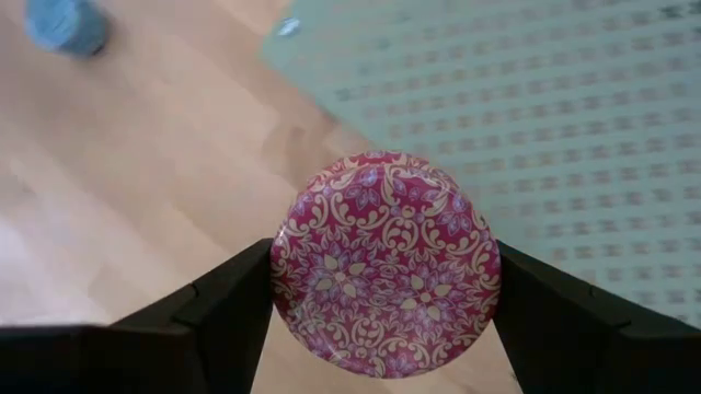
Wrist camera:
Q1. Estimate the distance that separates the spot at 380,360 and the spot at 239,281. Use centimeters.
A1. About 4.7 centimeters.

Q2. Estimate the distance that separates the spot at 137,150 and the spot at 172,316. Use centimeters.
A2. About 36.0 centimeters.

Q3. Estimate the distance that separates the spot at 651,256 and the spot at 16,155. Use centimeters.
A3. About 56.0 centimeters.

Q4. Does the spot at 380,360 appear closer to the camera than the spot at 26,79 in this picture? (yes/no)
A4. Yes.

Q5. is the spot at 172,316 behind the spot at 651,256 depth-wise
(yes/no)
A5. No.

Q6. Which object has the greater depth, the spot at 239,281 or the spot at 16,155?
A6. The spot at 16,155.

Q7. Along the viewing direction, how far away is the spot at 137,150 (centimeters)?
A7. About 36.2 centimeters.

